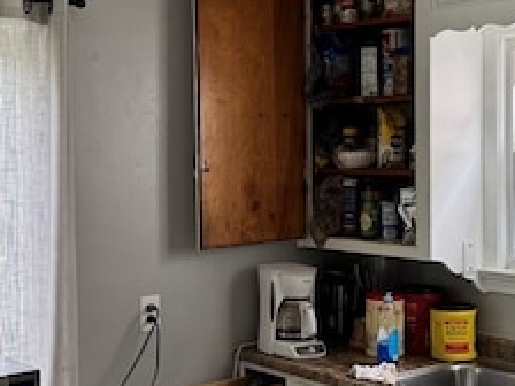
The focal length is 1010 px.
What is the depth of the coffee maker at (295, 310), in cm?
358.0
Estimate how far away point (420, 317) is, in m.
3.559
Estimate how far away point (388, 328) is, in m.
3.424
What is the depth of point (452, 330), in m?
3.414
